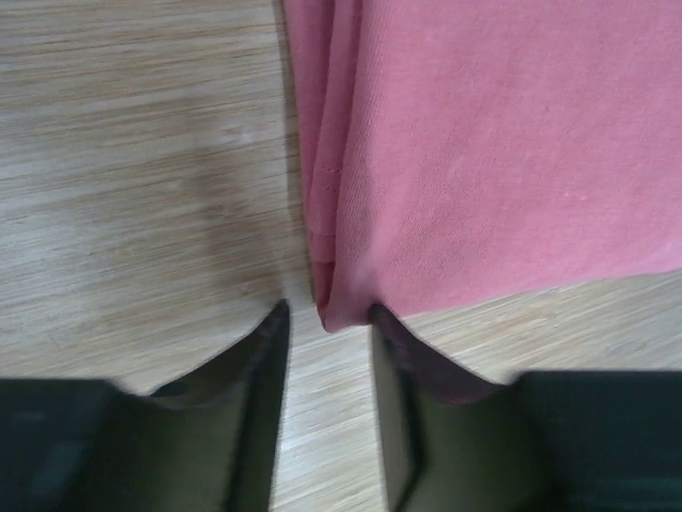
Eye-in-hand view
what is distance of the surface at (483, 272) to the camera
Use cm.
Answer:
Roughly 16.7 cm.
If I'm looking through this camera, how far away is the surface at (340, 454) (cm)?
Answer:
Roughly 20.5 cm.
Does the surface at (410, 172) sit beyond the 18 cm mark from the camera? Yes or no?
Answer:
No.
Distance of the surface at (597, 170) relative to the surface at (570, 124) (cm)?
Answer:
Roughly 2.5 cm.
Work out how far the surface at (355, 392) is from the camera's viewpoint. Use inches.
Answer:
Roughly 7.4 in.
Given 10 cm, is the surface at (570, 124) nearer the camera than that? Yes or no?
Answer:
No.
